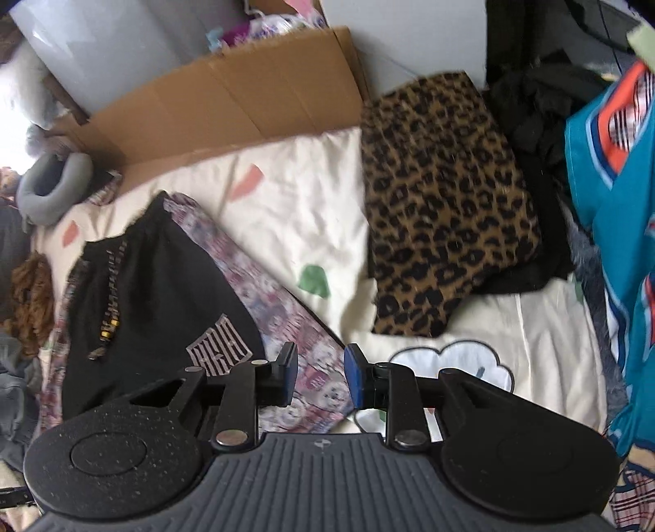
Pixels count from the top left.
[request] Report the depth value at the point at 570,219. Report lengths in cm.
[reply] 32.8 cm
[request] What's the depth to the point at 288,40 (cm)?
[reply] 34.2 cm
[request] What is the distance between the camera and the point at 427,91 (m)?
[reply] 0.368 m
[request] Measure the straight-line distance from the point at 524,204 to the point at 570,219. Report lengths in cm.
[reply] 12.4 cm
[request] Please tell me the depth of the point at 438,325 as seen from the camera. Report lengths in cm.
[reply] 31.3 cm
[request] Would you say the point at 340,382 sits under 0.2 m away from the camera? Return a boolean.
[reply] False
